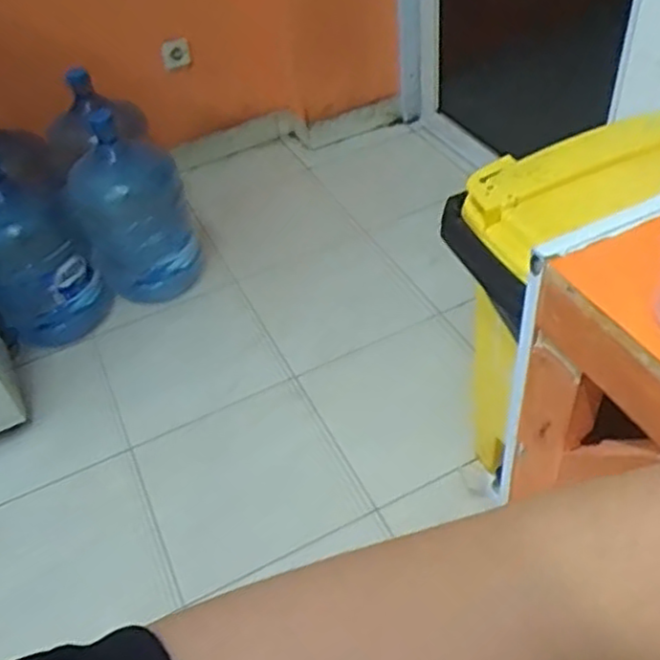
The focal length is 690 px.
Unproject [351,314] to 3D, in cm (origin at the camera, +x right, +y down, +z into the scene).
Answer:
(5.4, -3.9, 171.9)

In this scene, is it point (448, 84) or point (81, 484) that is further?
point (448, 84)

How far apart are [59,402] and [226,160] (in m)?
0.975

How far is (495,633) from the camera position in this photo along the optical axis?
15.9 centimetres

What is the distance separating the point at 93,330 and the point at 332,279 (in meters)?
0.635

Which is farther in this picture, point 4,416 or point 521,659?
point 4,416

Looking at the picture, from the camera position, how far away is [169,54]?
1917mm

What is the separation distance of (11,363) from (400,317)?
0.958 metres

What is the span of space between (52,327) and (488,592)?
1713 millimetres

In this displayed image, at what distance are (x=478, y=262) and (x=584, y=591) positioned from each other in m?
0.876

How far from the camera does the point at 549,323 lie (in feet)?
1.734

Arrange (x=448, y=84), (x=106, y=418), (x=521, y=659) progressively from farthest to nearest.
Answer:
(x=448, y=84) > (x=106, y=418) > (x=521, y=659)

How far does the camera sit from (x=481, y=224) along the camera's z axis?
93.3 centimetres

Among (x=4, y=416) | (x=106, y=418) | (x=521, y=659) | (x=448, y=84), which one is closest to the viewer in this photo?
(x=521, y=659)

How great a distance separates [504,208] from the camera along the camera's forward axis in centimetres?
92.9

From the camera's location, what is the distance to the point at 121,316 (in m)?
1.781

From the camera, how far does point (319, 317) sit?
1713 millimetres

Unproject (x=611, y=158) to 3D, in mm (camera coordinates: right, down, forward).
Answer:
(404, -246, 989)

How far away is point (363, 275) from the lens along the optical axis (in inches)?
73.61

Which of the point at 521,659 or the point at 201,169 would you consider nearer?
the point at 521,659

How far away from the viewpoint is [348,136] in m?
2.199

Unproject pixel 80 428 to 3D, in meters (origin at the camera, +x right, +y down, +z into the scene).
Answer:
(-0.581, 0.229, 1.607)

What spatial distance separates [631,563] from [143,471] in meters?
1.482
